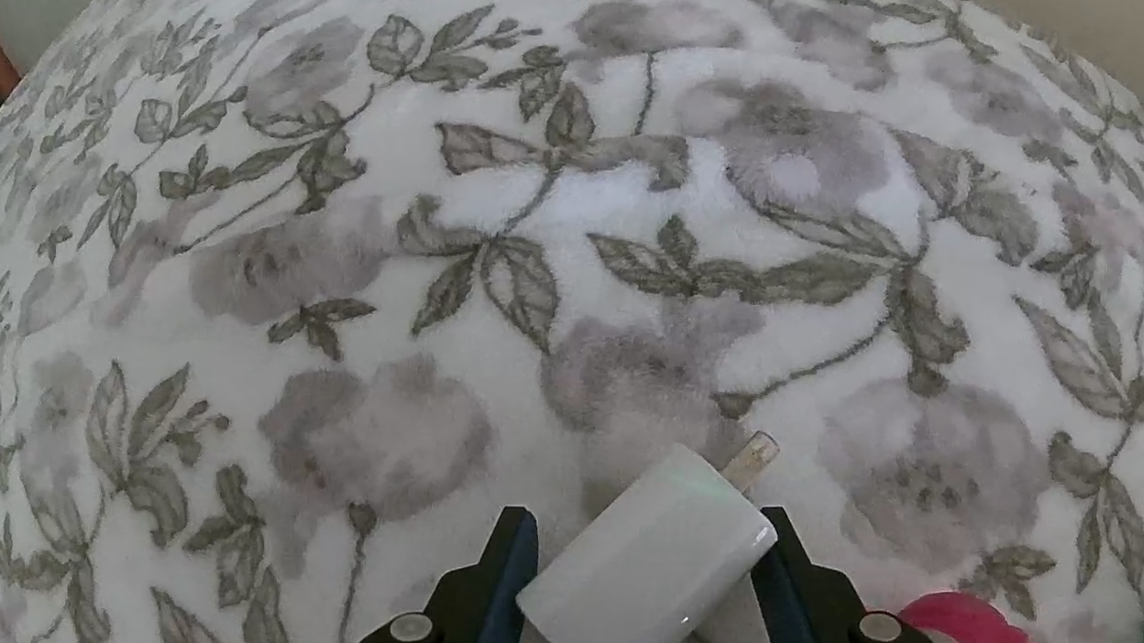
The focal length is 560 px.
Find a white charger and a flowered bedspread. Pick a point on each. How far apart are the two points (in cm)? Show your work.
White charger: at (664, 552), depth ≈ 9.7 cm
Flowered bedspread: at (378, 226), depth ≈ 15.6 cm
Offset across the image ≈ 11.5 cm
Depth offset = 15.6 - 9.7 = 5.9 cm
Straight-line distance = √(offset across the image² + depth offset²) = √(11.5² + 5.9²) = 12.9 cm
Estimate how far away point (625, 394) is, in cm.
14.5
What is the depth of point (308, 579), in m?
0.124
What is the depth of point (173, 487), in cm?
12.8
